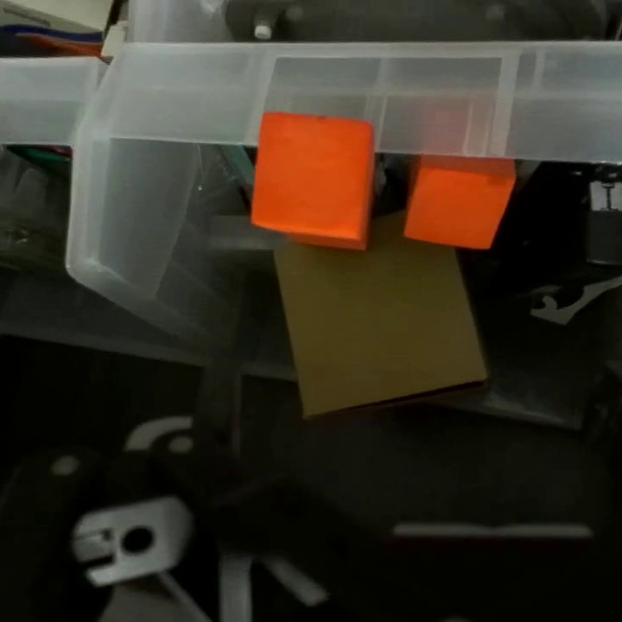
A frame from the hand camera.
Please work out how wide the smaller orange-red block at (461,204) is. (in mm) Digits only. 37
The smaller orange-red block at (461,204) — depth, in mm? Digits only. 252
